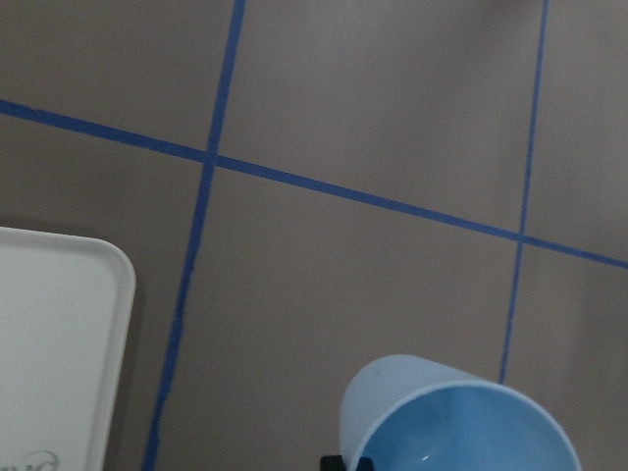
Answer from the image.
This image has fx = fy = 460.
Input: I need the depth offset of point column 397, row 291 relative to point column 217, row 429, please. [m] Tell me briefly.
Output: by 0.091 m
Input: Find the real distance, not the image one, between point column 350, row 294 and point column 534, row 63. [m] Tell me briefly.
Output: 0.398 m
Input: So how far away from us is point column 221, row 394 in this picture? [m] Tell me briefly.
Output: Approximately 0.395 m.
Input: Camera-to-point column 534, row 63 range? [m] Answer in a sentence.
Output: The depth is 0.588 m.
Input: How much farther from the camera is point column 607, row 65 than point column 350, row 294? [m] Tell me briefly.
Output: Roughly 0.210 m.
